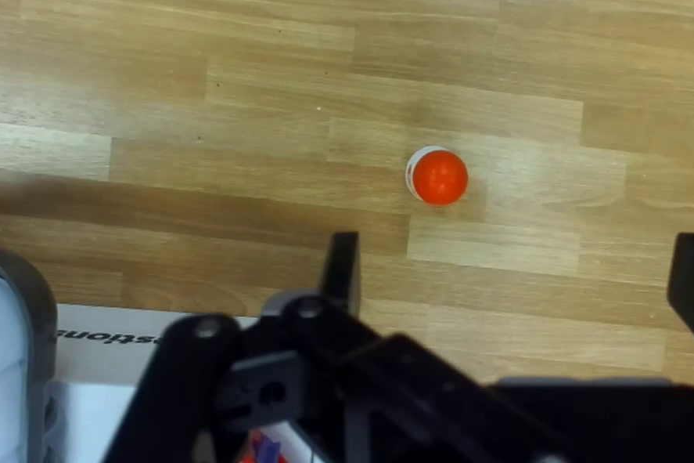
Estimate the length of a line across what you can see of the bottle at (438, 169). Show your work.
Physical size ≈ 3.0 cm
Endpoints: (427, 204), (445, 149)
Size in pixels = √((445 − 427)² + (204 − 149)²) = 58 px
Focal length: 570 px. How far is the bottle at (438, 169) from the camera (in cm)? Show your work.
Depth = focal length × physical size / size in pixels = 570 × 3.0 / 58 = 29.5 cm
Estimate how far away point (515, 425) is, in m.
0.07
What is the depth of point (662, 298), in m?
0.36
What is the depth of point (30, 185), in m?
0.34
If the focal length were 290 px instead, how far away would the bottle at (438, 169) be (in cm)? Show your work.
Depth = focal length × physical size / size in pixels = 290 × 3.0 / 58 = 15.0 cm
